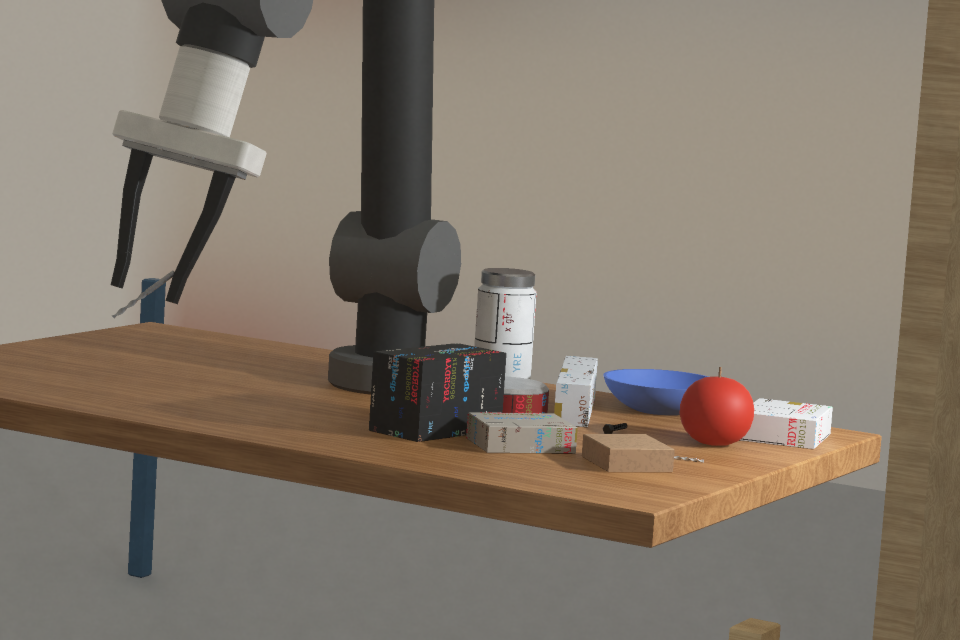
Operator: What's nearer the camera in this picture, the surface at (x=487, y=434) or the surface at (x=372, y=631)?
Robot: The surface at (x=487, y=434) is closer.
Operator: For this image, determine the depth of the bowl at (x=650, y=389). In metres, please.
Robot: Its depth is about 2.72 meters.
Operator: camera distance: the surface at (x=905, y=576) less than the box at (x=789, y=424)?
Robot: No.
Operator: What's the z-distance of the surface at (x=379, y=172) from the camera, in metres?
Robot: The camera is 2.74 meters from the surface at (x=379, y=172).
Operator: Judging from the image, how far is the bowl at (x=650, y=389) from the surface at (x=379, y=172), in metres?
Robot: That's roughly 0.36 meters.
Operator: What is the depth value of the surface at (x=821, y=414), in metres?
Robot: About 2.64 meters.
